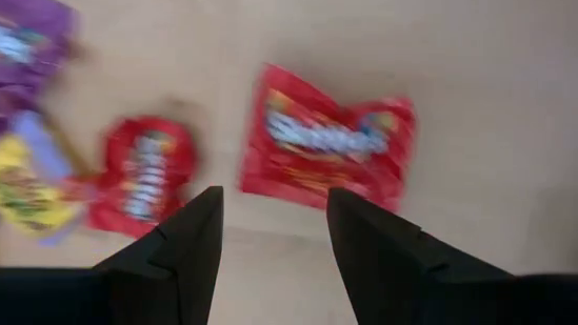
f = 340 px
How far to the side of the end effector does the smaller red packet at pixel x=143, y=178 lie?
6.7 centimeters to the left.

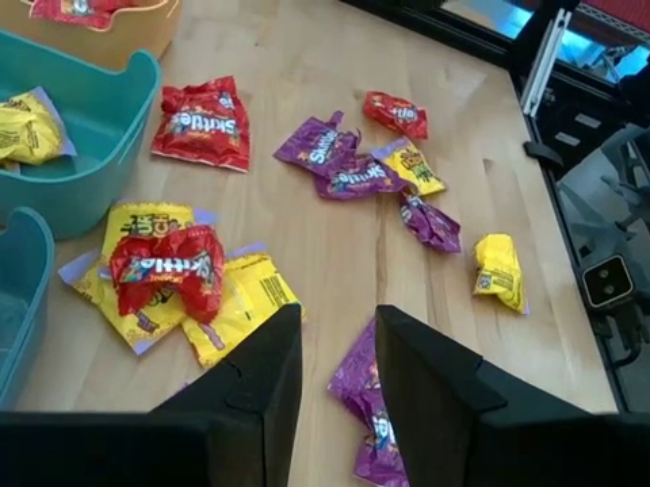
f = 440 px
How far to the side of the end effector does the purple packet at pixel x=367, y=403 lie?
3.0 centimeters to the right.

